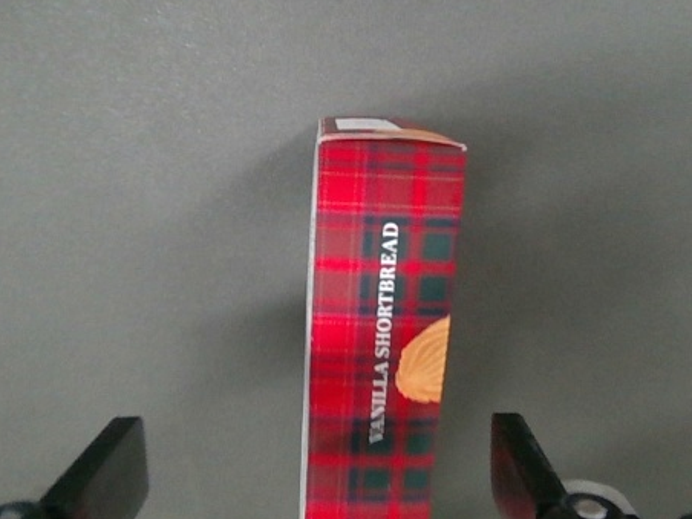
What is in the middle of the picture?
a vanilla shortbread box
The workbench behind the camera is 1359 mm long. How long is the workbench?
1359 mm
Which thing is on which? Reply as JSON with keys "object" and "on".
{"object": "red tartan box", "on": "grey surface"}
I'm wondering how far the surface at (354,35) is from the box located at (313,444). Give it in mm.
around 160 mm
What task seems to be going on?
A gripper seems to be reaching to pick up a box of shortbread.
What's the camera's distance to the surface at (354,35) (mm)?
around 242 mm
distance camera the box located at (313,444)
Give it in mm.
around 182 mm
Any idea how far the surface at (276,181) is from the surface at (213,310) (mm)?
around 66 mm
